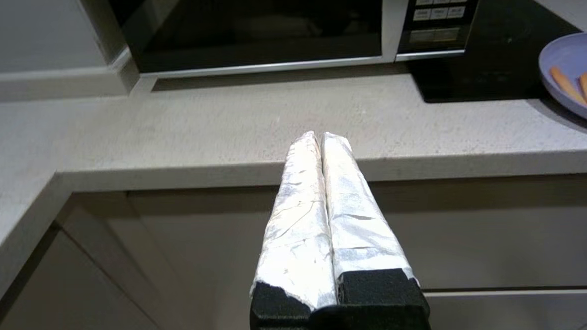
How far back from the lens is pixel [431, 48], in cm?
about 46.3 cm
How far back from the lens is the microwave at [267, 24], in cm?
about 44.0 cm
How far back from the lens is pixel [29, 147], in cm?
about 43.8 cm
How far back from the lens is the plate at [575, 74], in cm?
about 42.2 cm
